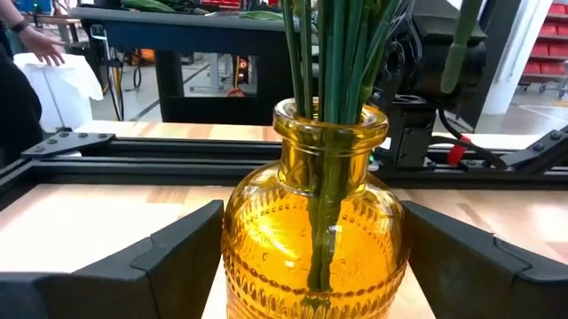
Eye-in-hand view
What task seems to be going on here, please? Gripping or handling a vase of stems.
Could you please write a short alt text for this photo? An amber glass vase holding green stems sits between two dark gripper fingers above a wooden tabletop.
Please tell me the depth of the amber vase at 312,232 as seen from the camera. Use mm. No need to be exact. 80 mm
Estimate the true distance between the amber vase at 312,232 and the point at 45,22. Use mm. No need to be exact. 4763 mm
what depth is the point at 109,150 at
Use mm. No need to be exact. 313 mm
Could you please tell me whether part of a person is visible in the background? Yes, at the left.
